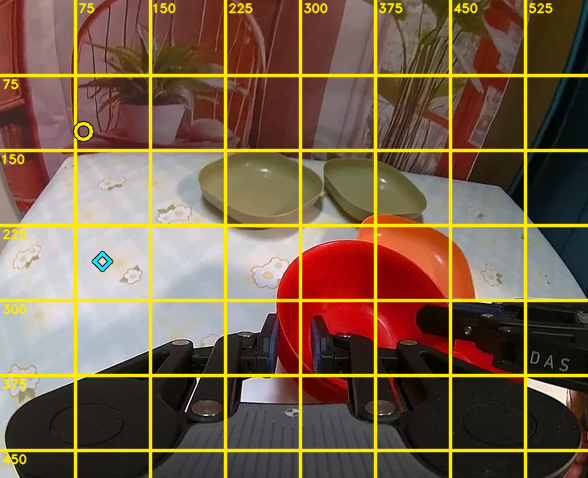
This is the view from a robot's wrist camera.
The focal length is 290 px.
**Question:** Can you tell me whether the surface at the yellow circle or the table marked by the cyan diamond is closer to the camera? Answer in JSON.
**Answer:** {"value": "table marked by the cyan diamond"}

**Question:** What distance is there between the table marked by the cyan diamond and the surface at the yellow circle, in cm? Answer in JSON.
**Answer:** {"value_cm": 40.8}

